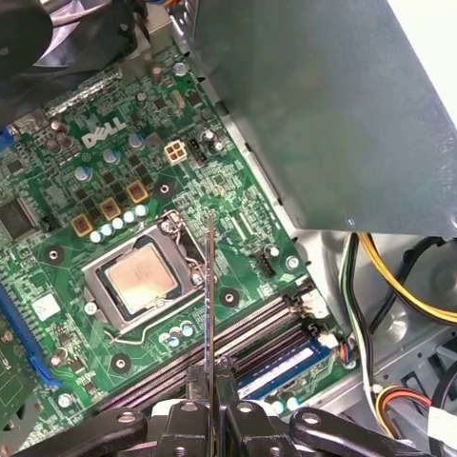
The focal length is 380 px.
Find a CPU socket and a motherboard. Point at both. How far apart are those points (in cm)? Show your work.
CPU socket: pixel (152, 271), depth: about 21.8 cm
Motherboard: pixel (45, 256), depth: about 22.0 cm
Offset across the image: about 6.4 cm
Depth offset = 22.0 - 21.8 = 0.2 cm
Distance = sqrt(offset across the image^2 + depth offset^2) = sqrt(6.4^2 + 0.2^2) = 6.4 cm
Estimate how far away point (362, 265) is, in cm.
24.2
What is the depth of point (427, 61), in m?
0.084
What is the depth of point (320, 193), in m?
0.175
